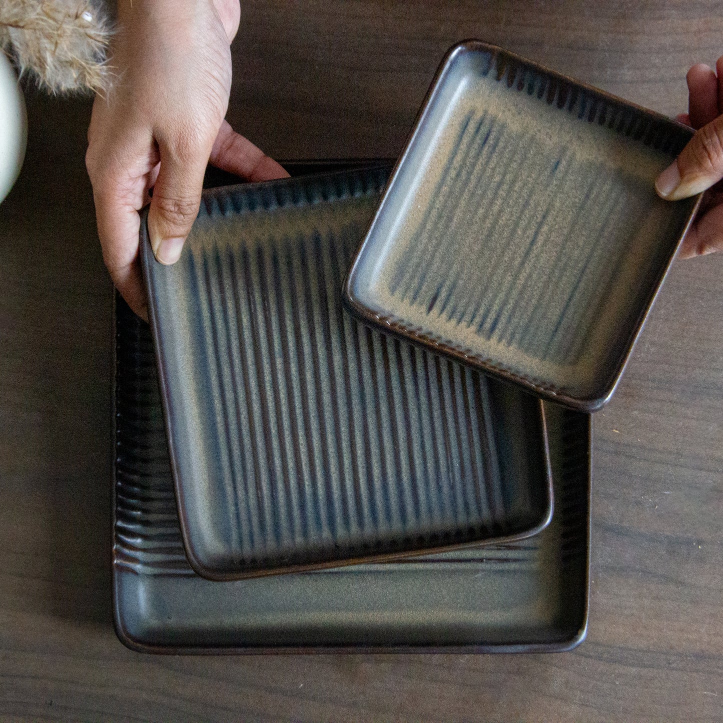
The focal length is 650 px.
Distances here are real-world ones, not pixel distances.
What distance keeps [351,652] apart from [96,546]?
0.80 ft

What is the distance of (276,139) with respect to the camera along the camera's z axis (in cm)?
57

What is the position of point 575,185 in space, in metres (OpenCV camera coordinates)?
(0.17, -0.14, 0.50)

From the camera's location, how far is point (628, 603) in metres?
0.57

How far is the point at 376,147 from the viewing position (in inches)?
22.1

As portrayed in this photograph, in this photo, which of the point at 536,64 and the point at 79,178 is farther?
the point at 79,178

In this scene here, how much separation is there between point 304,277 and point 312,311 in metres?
0.03

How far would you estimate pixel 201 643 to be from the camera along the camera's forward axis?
1.72ft

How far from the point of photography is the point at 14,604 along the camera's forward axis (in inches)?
22.7

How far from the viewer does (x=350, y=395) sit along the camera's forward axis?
52cm

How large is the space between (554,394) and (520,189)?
16 cm

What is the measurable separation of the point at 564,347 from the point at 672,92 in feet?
0.85

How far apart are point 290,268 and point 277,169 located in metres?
0.08

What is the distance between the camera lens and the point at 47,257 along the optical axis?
576 millimetres

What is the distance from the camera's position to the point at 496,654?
21.2 inches

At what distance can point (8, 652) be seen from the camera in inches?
22.7

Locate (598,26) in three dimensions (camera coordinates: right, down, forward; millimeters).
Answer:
(206, -291, 562)

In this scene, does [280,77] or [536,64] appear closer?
[536,64]

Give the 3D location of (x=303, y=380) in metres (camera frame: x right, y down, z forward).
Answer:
(-0.05, 0.01, 0.52)

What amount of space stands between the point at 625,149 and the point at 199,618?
508mm
